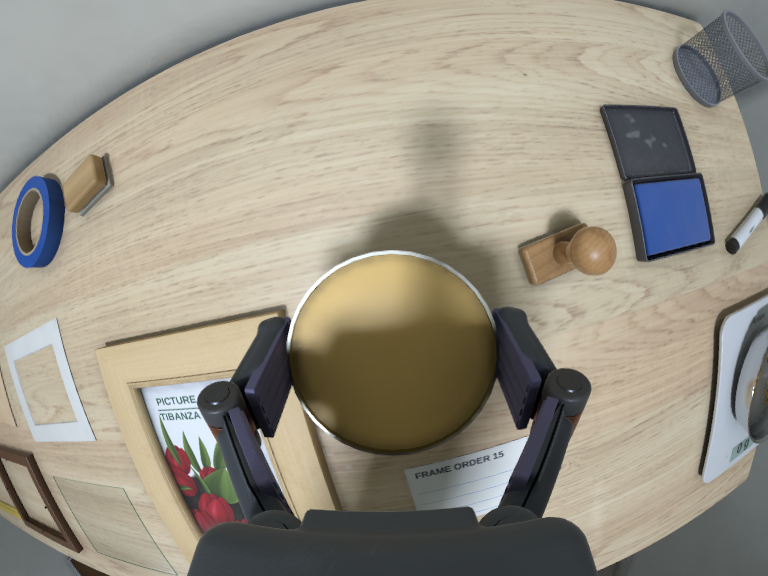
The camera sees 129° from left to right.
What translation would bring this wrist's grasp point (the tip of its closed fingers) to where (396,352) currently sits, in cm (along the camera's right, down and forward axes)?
(0.1, 0.1, -0.7)

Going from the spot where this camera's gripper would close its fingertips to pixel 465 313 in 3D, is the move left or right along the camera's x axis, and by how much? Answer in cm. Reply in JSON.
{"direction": "right", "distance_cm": 2.7}

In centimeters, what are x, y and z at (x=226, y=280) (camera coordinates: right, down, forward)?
(-13.0, -0.6, 26.2)

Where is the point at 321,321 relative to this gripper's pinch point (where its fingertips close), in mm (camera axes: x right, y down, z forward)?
(-27, -10, -6)

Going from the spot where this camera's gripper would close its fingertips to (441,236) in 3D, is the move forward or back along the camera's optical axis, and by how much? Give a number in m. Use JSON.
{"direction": "forward", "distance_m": 0.118}

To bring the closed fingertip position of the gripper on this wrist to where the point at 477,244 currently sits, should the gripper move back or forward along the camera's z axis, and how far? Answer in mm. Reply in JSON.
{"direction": "forward", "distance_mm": 117}

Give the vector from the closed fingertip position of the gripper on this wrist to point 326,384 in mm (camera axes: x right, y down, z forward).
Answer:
(-26, 15, -5)

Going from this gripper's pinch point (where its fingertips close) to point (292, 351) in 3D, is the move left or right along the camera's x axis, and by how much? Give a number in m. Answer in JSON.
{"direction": "left", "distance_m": 0.039}

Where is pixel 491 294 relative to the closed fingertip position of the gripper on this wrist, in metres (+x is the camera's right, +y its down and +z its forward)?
(0.079, -0.018, 0.119)

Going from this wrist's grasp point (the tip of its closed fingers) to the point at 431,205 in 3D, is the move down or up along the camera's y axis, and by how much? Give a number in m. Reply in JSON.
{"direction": "up", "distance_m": 0.085}

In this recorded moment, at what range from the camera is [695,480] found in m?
0.255

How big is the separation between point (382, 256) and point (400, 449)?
79 mm

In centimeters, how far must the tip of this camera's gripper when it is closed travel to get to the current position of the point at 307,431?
15.9

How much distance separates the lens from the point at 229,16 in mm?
223

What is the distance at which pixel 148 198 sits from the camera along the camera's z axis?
26.1 centimetres

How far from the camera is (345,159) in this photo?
252mm

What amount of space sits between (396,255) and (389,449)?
7.9 centimetres

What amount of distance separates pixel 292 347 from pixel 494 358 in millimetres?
79

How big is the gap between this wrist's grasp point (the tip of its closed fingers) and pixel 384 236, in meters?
0.135

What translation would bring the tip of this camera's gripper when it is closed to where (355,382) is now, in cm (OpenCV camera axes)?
(-1.4, 1.3, -0.6)
